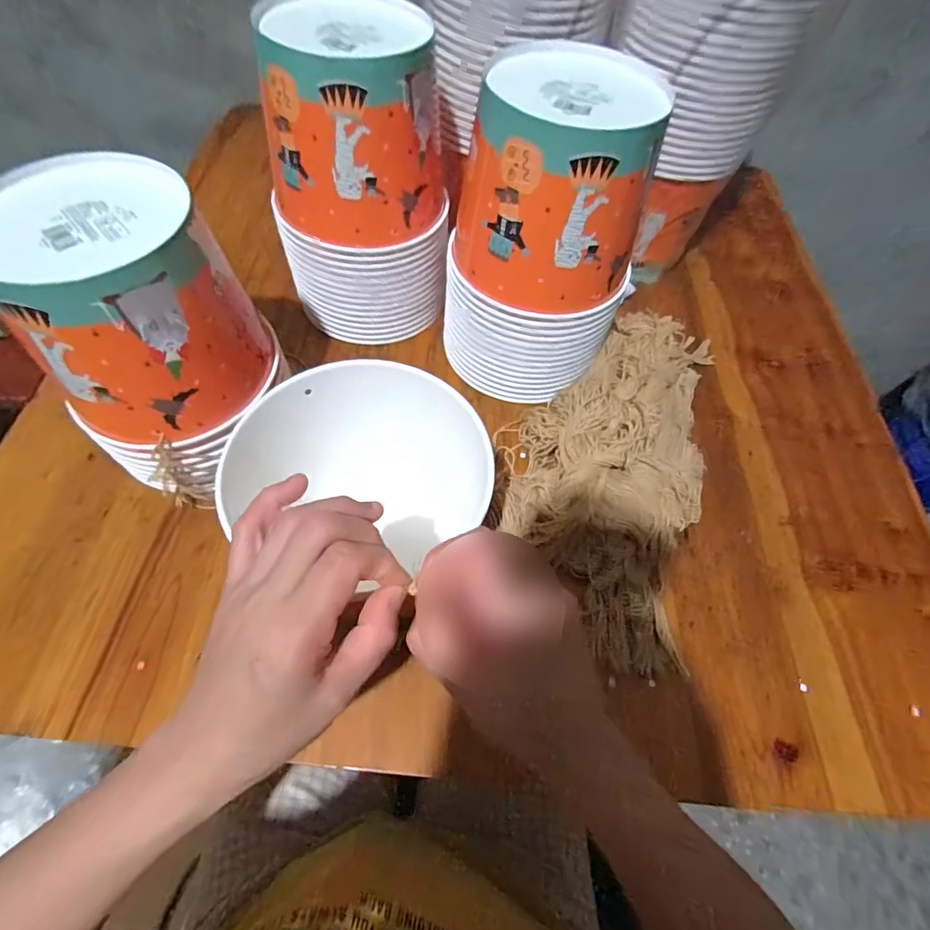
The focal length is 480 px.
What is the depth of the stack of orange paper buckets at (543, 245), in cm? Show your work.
Opposite edges: (589, 45), (504, 402)
Actual size ≈ 32.2 cm
Size in the image = √((589 - 504)² + (402 - 45)²) = 367 px
Distance from the camera = focal length · actual size / size in the image = 480 · 32.2 / 367 = 42.1 cm
